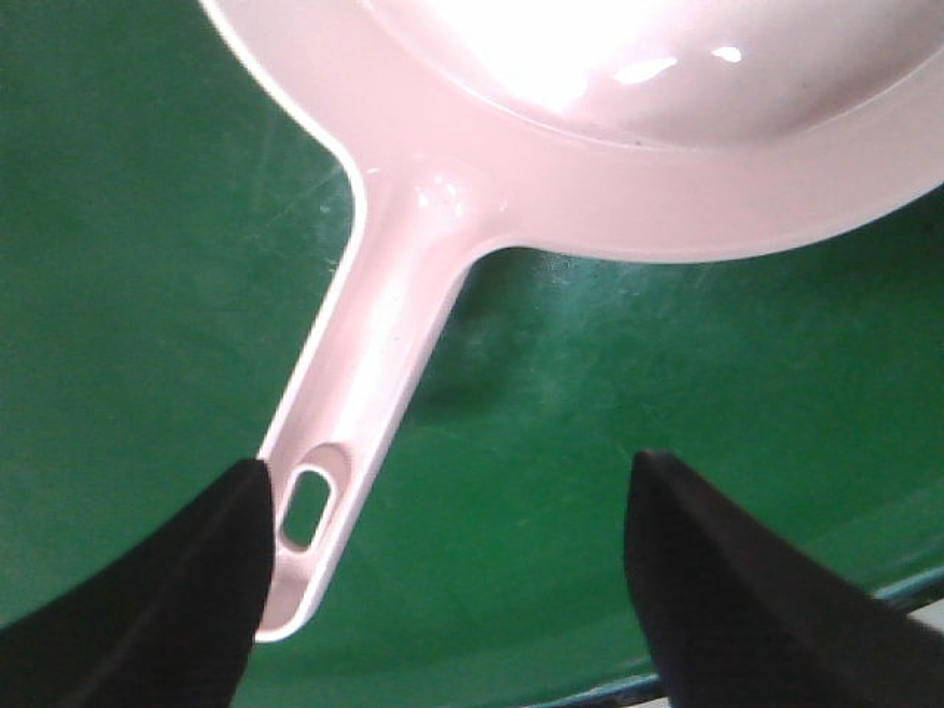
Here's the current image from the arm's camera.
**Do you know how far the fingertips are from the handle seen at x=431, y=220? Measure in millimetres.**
Approx. 69 mm

